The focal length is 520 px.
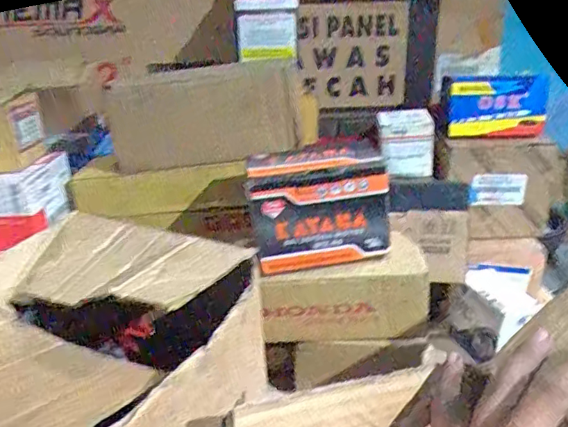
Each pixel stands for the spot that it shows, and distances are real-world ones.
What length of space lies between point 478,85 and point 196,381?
0.467m

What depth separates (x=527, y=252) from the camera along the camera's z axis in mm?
641

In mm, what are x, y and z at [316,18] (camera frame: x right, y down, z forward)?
(42, -251, 666)

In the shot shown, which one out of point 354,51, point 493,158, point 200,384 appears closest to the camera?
point 200,384

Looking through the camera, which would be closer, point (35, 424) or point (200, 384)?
point (35, 424)

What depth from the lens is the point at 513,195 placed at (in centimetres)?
62.6

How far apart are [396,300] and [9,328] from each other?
1.061 feet

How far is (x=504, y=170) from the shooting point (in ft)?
2.035

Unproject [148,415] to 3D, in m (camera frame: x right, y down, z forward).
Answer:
(-0.075, 0.112, 0.287)

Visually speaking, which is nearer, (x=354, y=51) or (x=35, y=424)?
(x=35, y=424)

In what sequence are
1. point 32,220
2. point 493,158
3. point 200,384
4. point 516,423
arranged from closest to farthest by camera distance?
point 516,423 < point 200,384 < point 32,220 < point 493,158

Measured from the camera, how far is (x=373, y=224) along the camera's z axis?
0.465 metres

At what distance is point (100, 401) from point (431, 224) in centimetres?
36.9

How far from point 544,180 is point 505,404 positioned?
427 millimetres

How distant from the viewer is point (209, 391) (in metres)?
0.342

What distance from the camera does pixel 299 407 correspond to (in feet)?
1.005

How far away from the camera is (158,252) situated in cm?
41.4

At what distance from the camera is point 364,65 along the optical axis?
2.349ft

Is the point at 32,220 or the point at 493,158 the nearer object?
the point at 32,220

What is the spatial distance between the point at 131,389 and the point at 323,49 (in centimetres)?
53.9

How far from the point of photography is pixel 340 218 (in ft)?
1.495

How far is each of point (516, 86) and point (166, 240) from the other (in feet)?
1.447

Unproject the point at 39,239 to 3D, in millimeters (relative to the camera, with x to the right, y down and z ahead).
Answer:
(-212, 23, 450)
